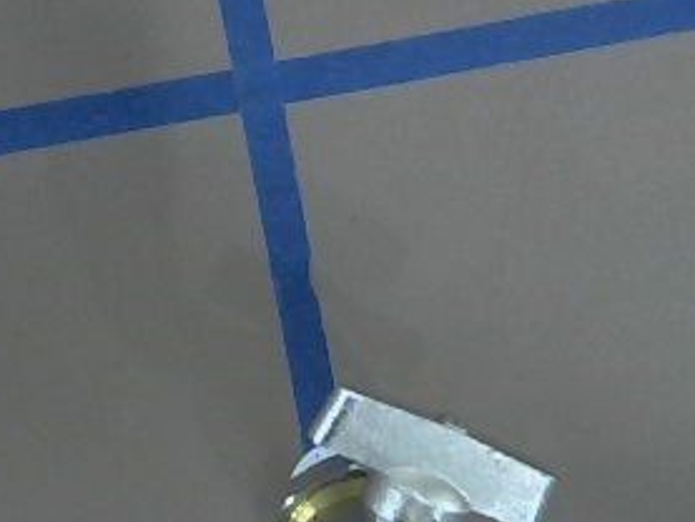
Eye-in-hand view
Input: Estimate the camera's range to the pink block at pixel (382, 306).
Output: No pink block in view, so I can't say.
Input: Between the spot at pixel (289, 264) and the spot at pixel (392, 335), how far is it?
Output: approx 0.030m
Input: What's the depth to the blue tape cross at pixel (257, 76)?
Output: Its depth is about 0.261m.
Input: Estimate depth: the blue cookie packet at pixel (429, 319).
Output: I can't find the blue cookie packet in this picture.
